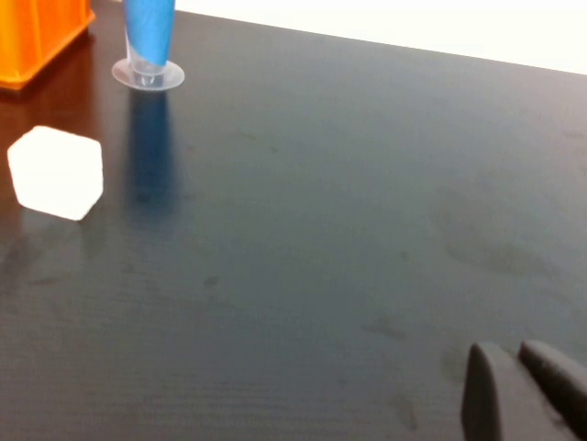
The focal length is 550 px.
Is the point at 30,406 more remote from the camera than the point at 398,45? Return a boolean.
false
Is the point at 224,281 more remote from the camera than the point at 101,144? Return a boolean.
false
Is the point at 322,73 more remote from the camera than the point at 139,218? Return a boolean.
true
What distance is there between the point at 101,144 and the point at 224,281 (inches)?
roughly 5.4 in
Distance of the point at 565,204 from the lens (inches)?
roughly 14.8 in
